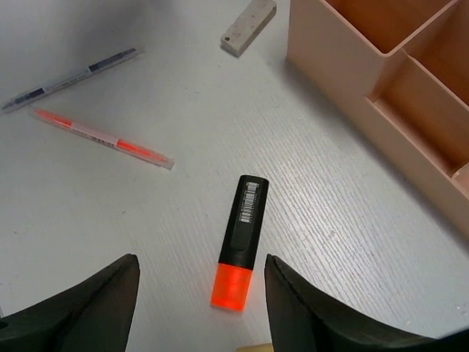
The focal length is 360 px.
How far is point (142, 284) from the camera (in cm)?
29.3
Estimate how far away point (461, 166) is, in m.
0.245
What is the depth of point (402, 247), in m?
0.270
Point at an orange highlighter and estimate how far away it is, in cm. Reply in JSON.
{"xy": [237, 259], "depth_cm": 27.0}
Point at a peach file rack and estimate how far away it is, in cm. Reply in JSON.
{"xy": [414, 68], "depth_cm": 23.2}
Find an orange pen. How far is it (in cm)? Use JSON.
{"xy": [65, 123], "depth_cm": 32.4}
